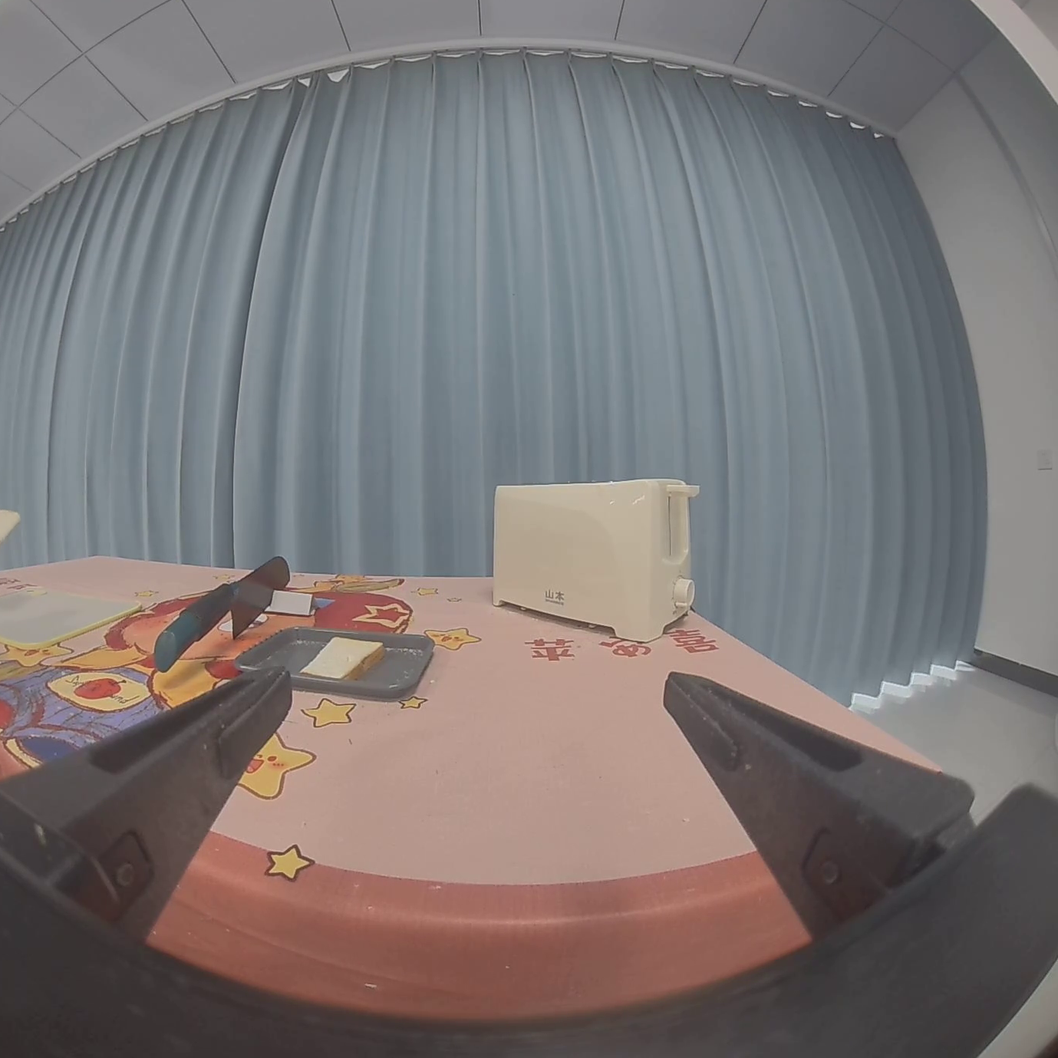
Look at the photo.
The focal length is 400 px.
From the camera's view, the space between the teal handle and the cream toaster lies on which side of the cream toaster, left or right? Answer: left
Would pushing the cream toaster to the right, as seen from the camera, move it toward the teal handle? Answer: no
